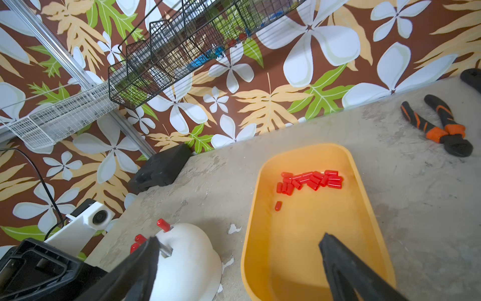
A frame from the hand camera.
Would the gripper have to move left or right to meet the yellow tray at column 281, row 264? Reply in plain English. The yellow tray is positioned to the gripper's right.
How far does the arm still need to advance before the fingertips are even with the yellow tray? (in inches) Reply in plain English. The forward distance from the fingertips along the gripper's pointing direction to the yellow tray is 3.9 in.
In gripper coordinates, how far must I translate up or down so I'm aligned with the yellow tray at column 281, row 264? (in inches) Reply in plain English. The gripper's vertical error to the yellow tray at column 281, row 264, expressed in its own frame, is 6.9 in down.
